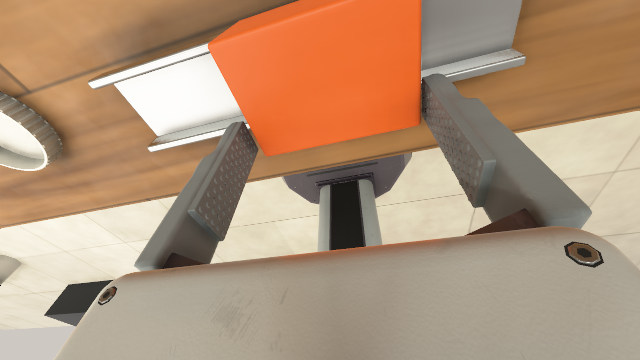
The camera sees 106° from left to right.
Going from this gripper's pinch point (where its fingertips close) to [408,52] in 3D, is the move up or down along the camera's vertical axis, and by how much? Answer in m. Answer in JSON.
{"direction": "up", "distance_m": 0.018}

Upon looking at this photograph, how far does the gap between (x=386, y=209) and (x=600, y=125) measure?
3.203ft

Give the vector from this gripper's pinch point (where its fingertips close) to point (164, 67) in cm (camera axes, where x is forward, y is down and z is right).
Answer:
(0.5, -3.1, -10.0)

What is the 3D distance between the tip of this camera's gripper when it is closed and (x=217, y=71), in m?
0.085

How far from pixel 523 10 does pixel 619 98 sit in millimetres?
114

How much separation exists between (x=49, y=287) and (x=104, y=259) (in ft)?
3.775

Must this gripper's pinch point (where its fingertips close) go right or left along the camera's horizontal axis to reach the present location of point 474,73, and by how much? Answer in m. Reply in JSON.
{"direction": "right", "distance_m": 0.084}

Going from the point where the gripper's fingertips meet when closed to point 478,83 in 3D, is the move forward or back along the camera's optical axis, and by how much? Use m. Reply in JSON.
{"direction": "forward", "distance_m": 0.036}

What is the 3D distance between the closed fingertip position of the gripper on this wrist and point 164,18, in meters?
0.128

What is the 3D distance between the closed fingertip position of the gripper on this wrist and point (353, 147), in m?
0.083

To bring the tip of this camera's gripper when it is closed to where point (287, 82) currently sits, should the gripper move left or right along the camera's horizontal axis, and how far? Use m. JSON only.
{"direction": "left", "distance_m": 0.021}

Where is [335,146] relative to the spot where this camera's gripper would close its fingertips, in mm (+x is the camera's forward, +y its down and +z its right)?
(79, 6, 8)

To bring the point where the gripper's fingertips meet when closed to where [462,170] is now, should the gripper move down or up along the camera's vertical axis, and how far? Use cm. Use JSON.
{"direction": "down", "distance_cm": 3.3}

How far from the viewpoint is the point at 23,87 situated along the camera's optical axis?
19.3 centimetres

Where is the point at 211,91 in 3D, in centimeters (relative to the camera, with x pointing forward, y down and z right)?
(17.1, -6.2, -7.7)

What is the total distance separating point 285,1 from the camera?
0.149m

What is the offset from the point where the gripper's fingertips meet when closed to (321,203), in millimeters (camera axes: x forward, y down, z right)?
(745, 123, 0)

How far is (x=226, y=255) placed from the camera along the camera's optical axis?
187.8 cm

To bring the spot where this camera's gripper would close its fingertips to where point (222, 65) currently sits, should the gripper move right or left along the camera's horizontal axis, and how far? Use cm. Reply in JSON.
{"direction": "left", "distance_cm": 5.0}

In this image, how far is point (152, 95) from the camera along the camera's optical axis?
17.5 cm
